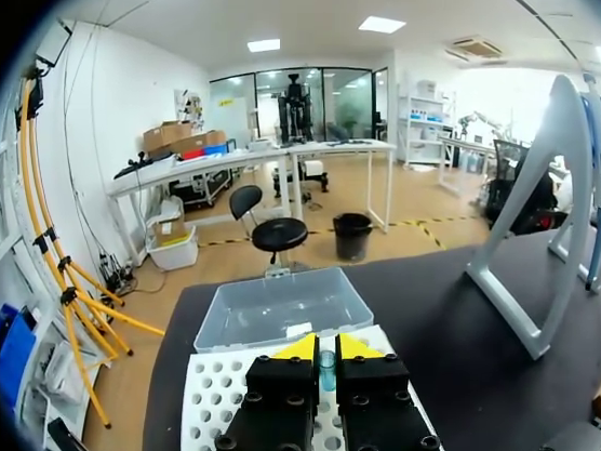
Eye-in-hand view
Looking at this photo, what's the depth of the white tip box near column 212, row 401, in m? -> Around 0.09 metres.
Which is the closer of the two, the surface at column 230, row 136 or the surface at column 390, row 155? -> The surface at column 390, row 155.
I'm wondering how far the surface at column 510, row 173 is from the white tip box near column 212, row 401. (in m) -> Around 1.64 metres.
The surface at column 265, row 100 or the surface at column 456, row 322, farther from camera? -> The surface at column 265, row 100.
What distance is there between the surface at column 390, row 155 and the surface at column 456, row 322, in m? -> Around 1.60 metres.
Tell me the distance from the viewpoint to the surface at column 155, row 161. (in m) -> Around 1.48 metres.
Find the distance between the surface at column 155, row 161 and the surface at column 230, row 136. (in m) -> Around 4.15 metres.
